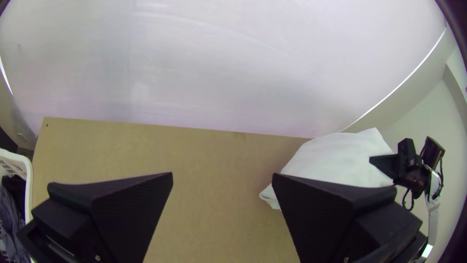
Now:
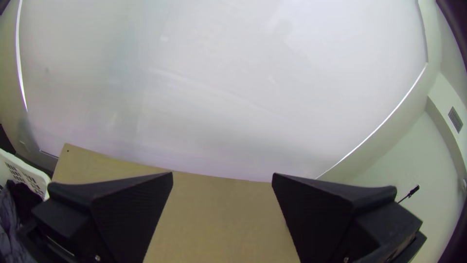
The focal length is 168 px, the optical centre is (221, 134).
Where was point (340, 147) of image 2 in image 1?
[364, 99]
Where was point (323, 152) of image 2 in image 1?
[347, 102]
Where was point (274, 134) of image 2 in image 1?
[292, 75]
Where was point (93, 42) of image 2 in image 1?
out of view
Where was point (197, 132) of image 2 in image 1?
[196, 76]
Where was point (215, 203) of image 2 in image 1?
[225, 164]
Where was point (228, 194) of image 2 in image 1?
[241, 151]
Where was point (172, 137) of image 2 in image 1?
[168, 86]
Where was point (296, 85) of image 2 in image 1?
[316, 13]
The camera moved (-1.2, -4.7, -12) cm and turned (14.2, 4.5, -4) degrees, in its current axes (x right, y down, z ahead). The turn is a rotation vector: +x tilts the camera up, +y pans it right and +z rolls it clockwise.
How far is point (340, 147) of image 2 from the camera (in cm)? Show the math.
In image 1: (364, 99)
Lens distortion: too large to triangulate
Depth ≈ 85.7 cm
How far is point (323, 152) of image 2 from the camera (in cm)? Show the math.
In image 1: (347, 102)
Lens distortion: too large to triangulate
Depth ≈ 84.9 cm
